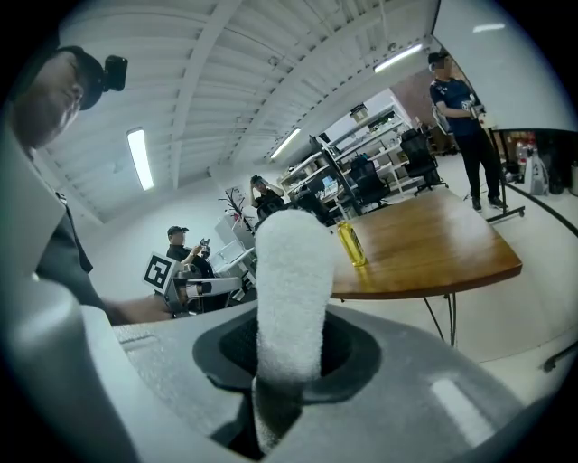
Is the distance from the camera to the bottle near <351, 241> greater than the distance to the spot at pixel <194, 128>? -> Nope.
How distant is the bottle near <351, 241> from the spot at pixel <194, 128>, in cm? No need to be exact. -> 277 centimeters.
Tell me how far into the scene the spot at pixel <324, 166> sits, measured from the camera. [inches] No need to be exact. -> 139 inches.
